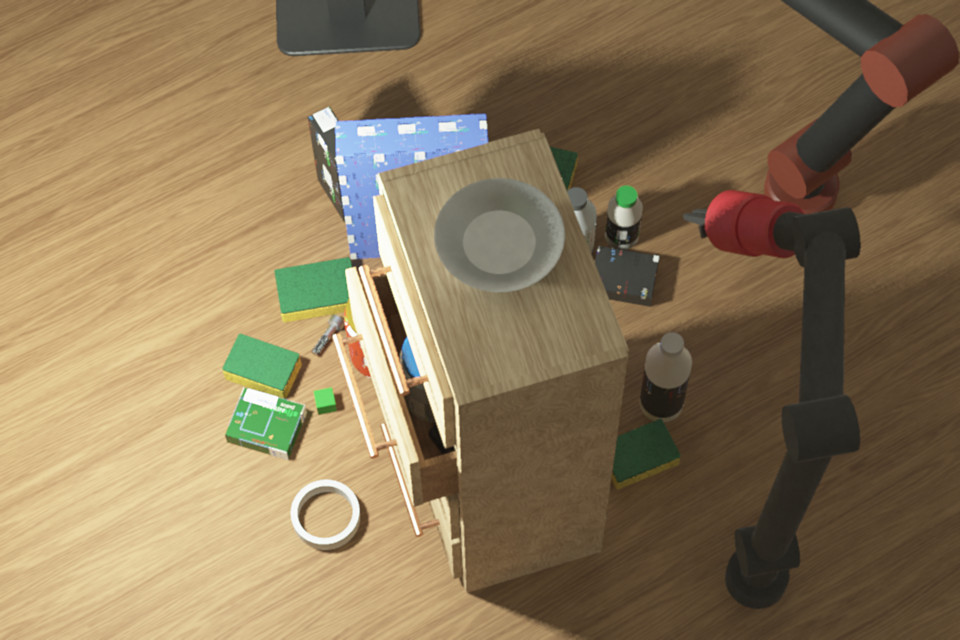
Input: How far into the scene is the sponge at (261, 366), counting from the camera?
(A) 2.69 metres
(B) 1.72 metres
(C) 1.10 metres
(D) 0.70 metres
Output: A
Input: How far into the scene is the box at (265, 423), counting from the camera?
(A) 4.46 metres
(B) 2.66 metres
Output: B
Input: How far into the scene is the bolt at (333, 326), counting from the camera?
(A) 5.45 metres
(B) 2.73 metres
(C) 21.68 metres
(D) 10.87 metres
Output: B
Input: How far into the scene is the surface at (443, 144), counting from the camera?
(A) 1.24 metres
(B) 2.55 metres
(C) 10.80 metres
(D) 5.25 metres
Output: B
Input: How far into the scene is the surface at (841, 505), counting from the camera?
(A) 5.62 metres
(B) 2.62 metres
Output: B
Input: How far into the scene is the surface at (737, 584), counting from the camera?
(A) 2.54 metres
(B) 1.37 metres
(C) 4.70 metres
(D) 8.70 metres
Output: A
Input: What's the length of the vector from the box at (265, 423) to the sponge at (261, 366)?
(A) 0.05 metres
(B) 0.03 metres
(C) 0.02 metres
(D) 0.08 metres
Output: D
